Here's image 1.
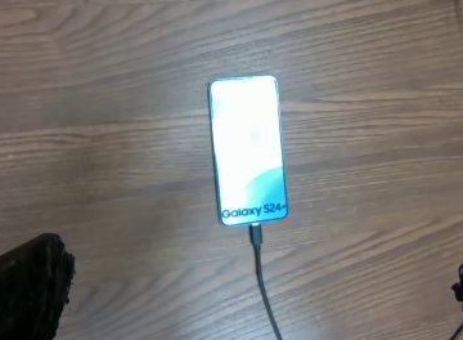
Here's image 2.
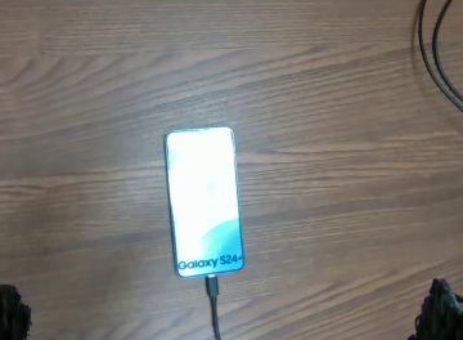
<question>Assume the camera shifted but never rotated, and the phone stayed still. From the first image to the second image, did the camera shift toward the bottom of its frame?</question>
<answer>no</answer>
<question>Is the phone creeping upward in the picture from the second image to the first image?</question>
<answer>yes</answer>
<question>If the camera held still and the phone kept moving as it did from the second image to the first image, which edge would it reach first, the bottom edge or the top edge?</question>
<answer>the top edge</answer>
